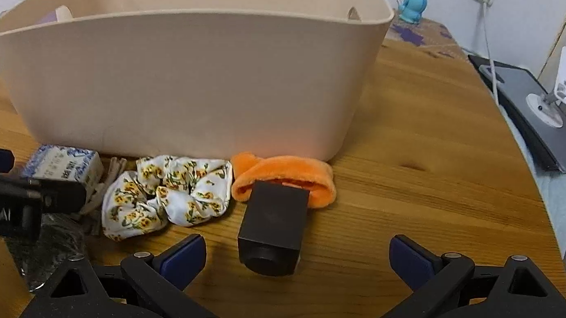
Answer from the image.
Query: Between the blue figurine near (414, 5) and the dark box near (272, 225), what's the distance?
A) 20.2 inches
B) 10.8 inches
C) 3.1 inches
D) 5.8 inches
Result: A) 20.2 inches
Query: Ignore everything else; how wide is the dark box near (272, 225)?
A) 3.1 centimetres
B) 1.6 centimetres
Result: A) 3.1 centimetres
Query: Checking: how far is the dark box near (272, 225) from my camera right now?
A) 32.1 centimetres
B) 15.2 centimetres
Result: B) 15.2 centimetres
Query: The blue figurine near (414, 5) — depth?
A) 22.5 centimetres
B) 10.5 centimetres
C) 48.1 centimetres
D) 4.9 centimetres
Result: C) 48.1 centimetres
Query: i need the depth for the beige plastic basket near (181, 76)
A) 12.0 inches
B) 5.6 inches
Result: B) 5.6 inches
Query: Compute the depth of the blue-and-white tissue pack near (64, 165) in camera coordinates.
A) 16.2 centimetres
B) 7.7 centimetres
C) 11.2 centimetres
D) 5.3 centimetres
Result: A) 16.2 centimetres
